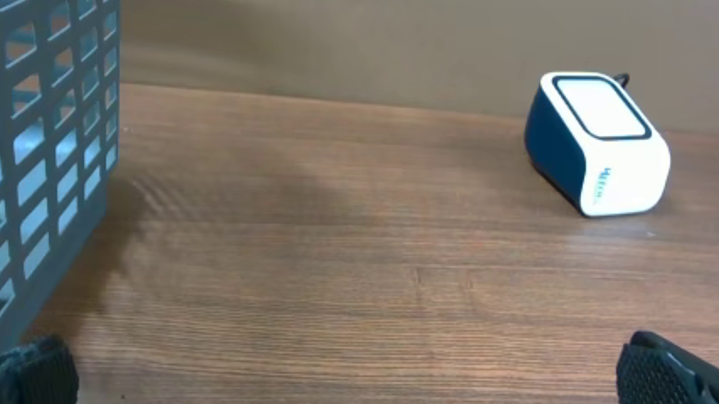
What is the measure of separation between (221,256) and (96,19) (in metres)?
0.171

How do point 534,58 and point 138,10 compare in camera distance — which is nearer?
point 138,10

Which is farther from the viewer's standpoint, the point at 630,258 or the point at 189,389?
the point at 630,258

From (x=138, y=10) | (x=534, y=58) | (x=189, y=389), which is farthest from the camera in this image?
(x=534, y=58)

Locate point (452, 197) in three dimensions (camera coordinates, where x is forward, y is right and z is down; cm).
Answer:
(47.5, 8.0, -0.4)

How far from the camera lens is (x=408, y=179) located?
0.494m

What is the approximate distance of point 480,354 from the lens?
13.11 inches

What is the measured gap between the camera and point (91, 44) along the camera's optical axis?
11.16 inches

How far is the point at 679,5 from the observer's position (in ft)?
1.884

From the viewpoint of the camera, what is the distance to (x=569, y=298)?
38.4 cm

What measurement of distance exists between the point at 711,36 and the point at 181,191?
0.581m

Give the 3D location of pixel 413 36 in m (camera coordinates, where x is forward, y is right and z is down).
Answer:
(0.583, 0.058, -0.179)

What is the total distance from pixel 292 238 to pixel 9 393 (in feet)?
1.067

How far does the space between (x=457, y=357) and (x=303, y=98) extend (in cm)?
37.7

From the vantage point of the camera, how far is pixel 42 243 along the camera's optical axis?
0.277 m

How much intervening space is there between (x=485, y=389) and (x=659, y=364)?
0.786ft

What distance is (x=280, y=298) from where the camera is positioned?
13.77 inches

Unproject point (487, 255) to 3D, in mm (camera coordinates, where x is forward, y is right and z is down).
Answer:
(415, 96, 39)

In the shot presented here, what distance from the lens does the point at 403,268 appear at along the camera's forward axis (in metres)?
0.390

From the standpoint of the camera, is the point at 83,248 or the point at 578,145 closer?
the point at 83,248

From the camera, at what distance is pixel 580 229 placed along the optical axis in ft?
1.506

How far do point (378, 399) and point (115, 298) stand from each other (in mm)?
169

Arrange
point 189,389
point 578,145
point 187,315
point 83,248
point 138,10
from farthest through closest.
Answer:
point 138,10
point 578,145
point 83,248
point 187,315
point 189,389
